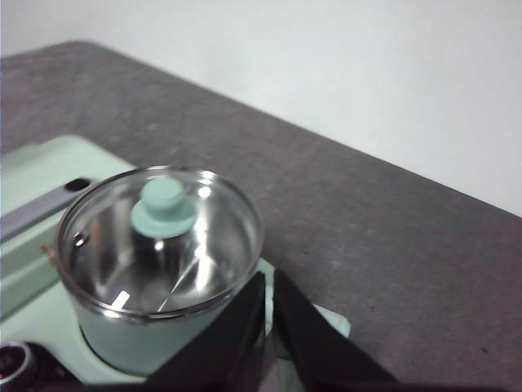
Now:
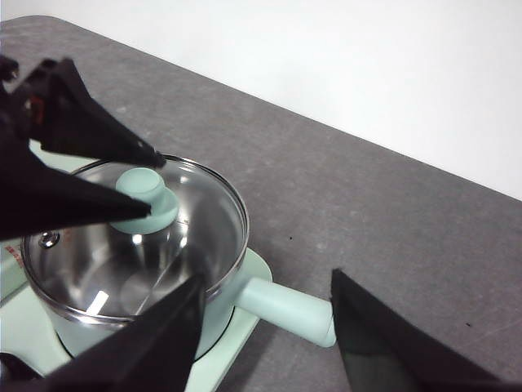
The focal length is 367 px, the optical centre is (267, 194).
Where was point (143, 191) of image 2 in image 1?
[166, 199]
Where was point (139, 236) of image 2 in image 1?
[160, 243]
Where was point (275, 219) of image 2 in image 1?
[291, 234]
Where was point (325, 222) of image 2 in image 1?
[341, 240]
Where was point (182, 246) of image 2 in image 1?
[199, 253]
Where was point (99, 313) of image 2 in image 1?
[123, 308]
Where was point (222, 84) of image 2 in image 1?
[247, 105]
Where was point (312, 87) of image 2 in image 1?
[333, 109]
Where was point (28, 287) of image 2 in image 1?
[58, 283]
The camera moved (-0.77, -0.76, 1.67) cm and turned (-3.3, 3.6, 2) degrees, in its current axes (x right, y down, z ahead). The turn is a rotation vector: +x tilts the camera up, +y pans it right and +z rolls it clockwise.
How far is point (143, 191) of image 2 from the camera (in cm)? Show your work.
Match in image 1: (166, 199)
Lens distortion: small
Without the rotation = (166, 199) rotated by (3.3, -3.6, -2) degrees = (141, 182)
Disparity in y = 182 - 191 = -9 px, too small to triangulate
Depth by eye ≈ 24.5 cm
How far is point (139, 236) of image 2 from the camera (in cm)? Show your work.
Match in image 1: (160, 243)
Lens distortion: small
Without the rotation = (160, 243) rotated by (3.3, -3.6, -2) degrees = (137, 227)
Disparity in y = 227 - 236 = -9 px, too small to triangulate
Depth by eye ≈ 26.3 cm
